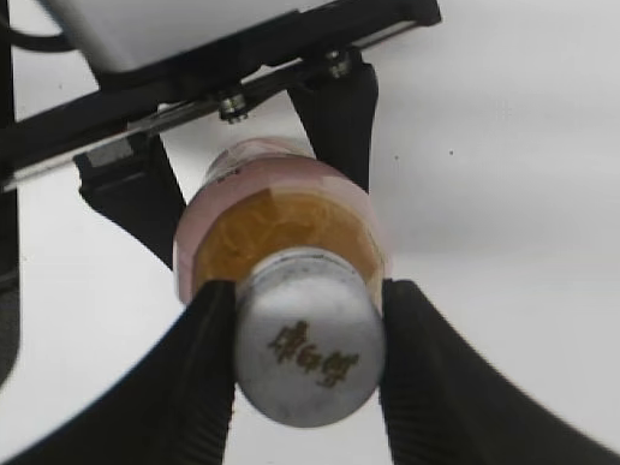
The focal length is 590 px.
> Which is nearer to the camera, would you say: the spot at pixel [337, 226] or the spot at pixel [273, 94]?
the spot at pixel [337, 226]
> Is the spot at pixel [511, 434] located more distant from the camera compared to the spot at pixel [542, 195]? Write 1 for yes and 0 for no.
0
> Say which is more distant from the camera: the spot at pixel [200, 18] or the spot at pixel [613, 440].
the spot at pixel [613, 440]
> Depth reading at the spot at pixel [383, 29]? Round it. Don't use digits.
seven inches
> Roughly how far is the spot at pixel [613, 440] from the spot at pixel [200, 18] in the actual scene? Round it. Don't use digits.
fifteen inches
